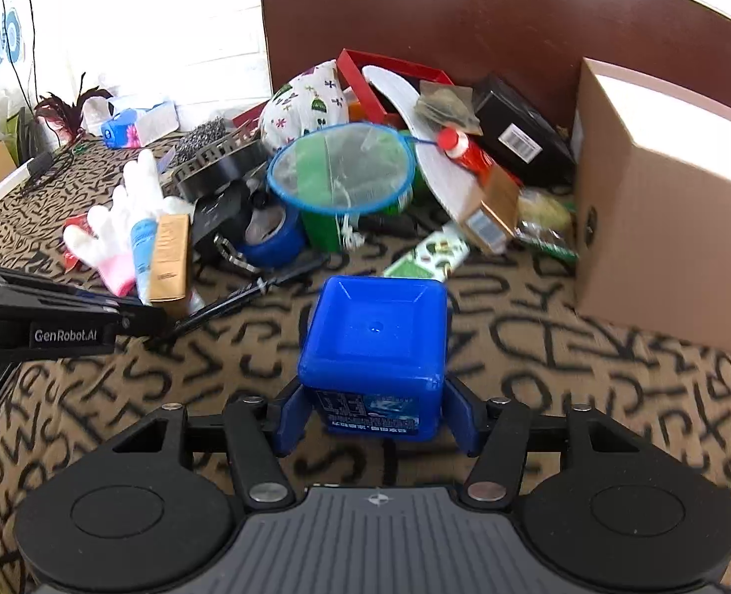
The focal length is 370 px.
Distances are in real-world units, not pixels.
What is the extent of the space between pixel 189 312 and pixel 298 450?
0.120 meters

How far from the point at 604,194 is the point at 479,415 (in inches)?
6.41

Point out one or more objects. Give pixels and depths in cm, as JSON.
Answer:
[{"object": "cardboard container", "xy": [666, 212], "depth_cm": 13.6}, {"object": "blue plastic box", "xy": [374, 343], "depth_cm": 12.7}, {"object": "tissue pack", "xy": [140, 125], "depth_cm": 52.0}, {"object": "brown board", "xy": [443, 28], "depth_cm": 33.9}]

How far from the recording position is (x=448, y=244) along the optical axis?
251 mm

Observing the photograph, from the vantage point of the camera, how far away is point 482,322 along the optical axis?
0.215 meters

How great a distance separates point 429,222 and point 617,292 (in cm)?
15.3

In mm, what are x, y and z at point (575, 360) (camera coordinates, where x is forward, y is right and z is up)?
(188, 121, -37)

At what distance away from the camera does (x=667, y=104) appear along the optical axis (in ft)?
0.857

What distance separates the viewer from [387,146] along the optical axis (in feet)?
0.796

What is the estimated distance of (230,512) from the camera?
50mm

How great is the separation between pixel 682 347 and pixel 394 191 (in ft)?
0.733

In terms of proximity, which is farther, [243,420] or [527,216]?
[527,216]

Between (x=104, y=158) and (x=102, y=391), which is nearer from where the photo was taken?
(x=102, y=391)

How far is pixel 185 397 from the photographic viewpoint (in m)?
0.189

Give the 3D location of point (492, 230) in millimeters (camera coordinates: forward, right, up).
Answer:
(228, 82, 43)

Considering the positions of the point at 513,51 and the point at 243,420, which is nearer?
the point at 243,420

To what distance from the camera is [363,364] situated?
4.62 inches

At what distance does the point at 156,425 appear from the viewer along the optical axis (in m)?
0.078
